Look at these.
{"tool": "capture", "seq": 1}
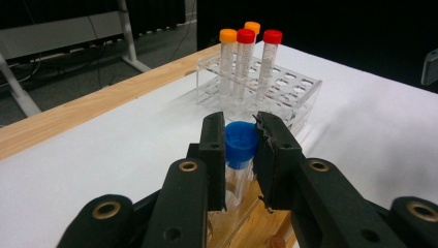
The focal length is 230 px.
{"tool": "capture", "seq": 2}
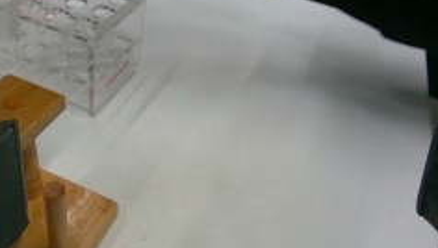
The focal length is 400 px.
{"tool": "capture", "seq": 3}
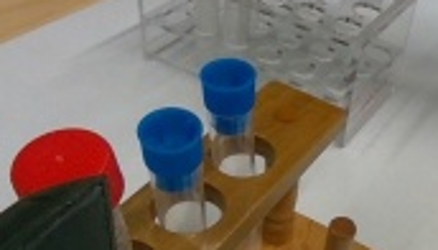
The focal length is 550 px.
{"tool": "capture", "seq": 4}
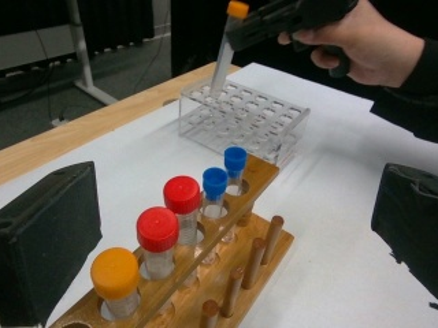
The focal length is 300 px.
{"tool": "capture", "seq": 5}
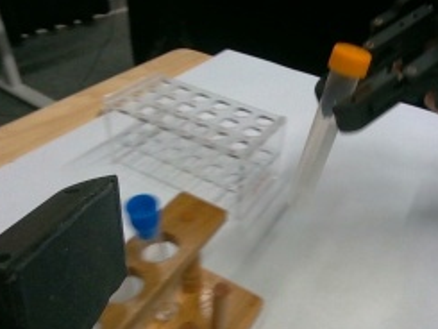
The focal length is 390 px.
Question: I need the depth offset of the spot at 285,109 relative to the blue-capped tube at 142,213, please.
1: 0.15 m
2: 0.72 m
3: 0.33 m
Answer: 3

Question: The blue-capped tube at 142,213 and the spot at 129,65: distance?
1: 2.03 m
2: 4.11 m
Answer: 1

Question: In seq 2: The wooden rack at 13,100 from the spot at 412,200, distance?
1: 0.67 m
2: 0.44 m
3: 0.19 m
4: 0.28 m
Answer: 4

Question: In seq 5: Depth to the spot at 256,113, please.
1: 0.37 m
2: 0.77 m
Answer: 1

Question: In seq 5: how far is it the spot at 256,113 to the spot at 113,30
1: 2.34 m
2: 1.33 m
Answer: 1

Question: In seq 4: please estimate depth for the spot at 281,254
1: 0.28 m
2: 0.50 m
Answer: 1

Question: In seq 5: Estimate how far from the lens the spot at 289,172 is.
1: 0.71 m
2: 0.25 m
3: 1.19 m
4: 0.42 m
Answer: 4

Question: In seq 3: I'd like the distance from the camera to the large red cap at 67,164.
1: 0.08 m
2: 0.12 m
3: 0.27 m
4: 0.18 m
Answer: 2

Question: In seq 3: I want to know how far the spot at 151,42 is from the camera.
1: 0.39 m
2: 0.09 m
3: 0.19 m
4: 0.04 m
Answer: 1

